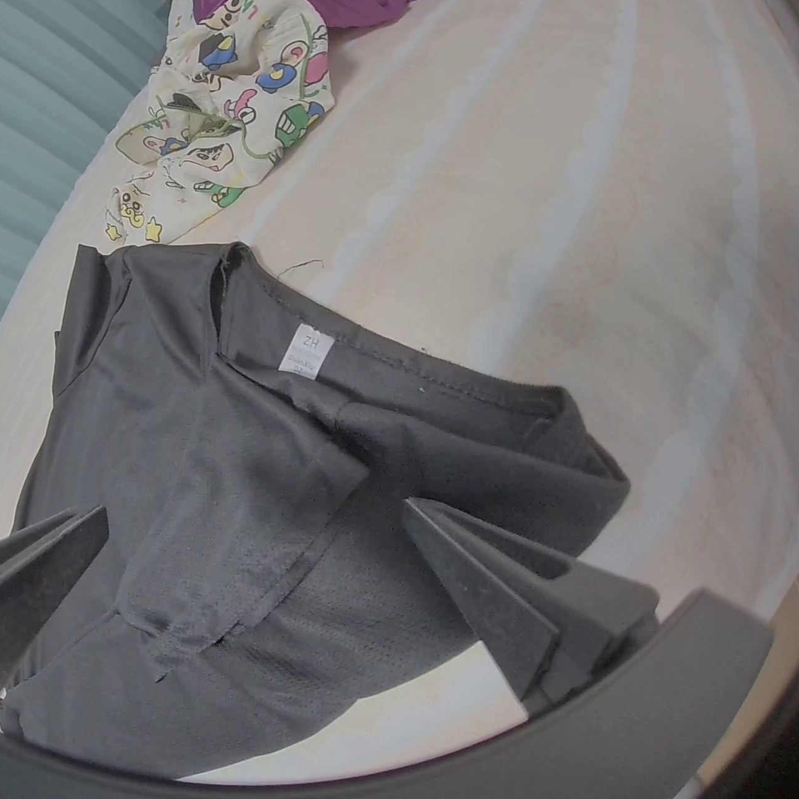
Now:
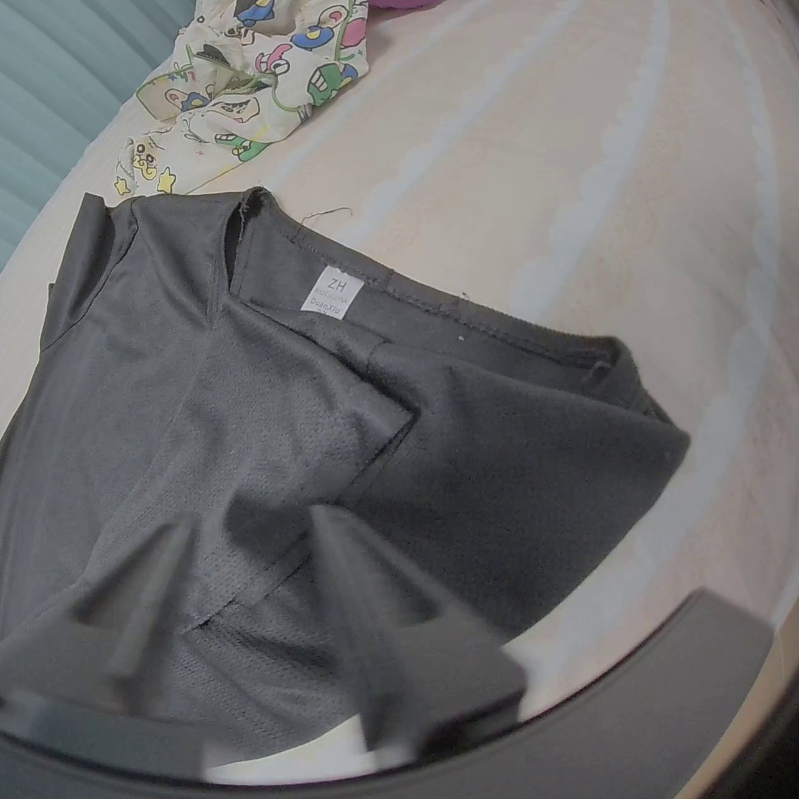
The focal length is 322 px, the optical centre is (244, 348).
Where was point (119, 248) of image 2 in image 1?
[116, 297]
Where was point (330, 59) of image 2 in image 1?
[294, 99]
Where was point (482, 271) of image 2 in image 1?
[442, 323]
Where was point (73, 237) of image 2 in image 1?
[72, 287]
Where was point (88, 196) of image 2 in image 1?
[82, 247]
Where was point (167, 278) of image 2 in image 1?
[163, 332]
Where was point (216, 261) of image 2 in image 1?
[204, 315]
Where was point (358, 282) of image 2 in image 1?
[329, 340]
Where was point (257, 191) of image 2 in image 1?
[236, 246]
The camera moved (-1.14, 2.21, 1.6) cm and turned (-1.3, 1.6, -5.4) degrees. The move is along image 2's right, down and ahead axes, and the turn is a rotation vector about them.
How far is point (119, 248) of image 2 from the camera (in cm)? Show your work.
Same point in image 1: (116, 297)
Lens distortion: too large to triangulate
Depth by eye: about 26.6 cm
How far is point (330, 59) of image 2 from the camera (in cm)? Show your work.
Same point in image 1: (294, 99)
Lens distortion: too large to triangulate
Depth by eye: about 16.6 cm
